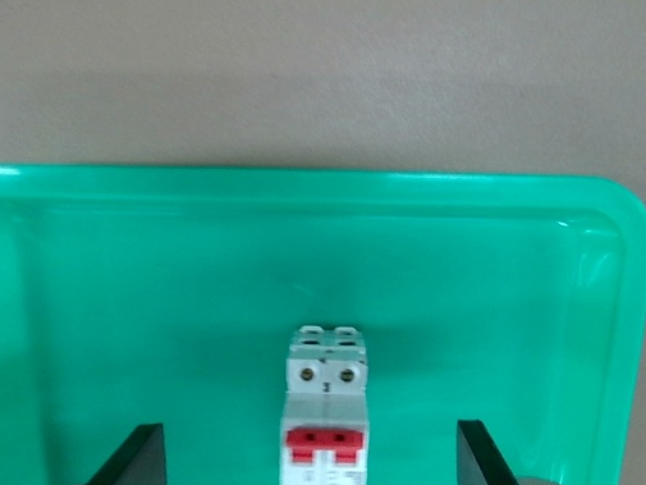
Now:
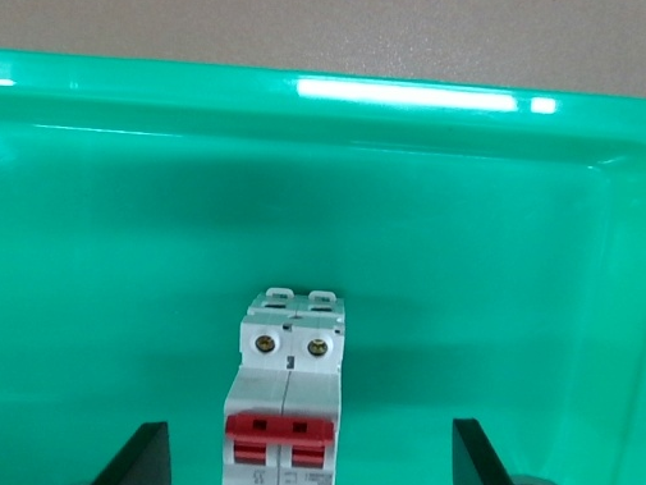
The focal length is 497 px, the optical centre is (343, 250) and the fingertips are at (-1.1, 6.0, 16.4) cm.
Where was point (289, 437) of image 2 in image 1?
[331, 445]
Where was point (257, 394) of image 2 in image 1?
[305, 413]
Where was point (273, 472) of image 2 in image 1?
[319, 472]
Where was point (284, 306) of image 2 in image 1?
[317, 342]
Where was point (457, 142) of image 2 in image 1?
[448, 210]
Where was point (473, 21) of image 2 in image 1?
[457, 115]
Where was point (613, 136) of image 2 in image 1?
[570, 205]
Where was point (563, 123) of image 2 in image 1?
[530, 197]
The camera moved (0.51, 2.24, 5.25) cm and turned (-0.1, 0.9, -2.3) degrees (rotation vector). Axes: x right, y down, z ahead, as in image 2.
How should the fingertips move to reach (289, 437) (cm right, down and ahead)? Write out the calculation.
In image 1: (331, 445)
Lens distortion: small
Without the rotation = (331, 445) rotated by (0.1, -0.9, 2.3) degrees = (315, 443)
Shift in x = 315 - 289 = 26 px
Pixels from centre = 315 - 343 = -28 px
Depth = (focal length × move right - pixels from centre × move ahead) / shift = (497 × 0.51 - (-28) × 5.25) / 26 = (253.47 - (-147)) / 26 = 400.47 / 26 = 15.4 cm
Right of the camera = (x - centre x) × depth / focal length = (289 - 343) × 15.4 / 497 = -1.7 cm
Down from the camera = (y - centre y) × depth / focal length = (437 - 250) × 15.4 / 497 = 5.8 cm
Offset = (right, down, depth) - fingertips = (-1.7, 5.8, 15.4) - (-1.1, 6.0, 16.4) = (-0.6, -0.2, -1.0) cm
Would the fingertips close on that exact spot? yes
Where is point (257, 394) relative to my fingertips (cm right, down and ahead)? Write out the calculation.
In image 1: (305, 413)
Lens distortion: small
Without the rotation = (305, 413) rotated by (0.1, -0.9, 2.3) degrees = (291, 410)
Shift in x = 291 - 257 = 34 px
Pixels from centre = 291 - 343 = -52 px
Depth = (focal length × move right - pixels from centre × move ahead) / shift = (497 × 0.51 - (-52) × 5.25) / 34 = (253.47 - (-273)) / 34 = 526.47 / 34 = 15.5 cm
Right of the camera = (x - centre x) × depth / focal length = (257 - 343) × 15.5 / 497 = -2.7 cm
Down from the camera = (y - centre y) × depth / focal length = (394 - 250) × 15.5 / 497 = 4.5 cm
Offset = (right, down, depth) - fingertips = (-2.7, 4.5, 15.5) - (-1.1, 6.0, 16.4) = (-1.6, -1.5, -0.9) cm
Would the fingertips close on that exact spot? maybe
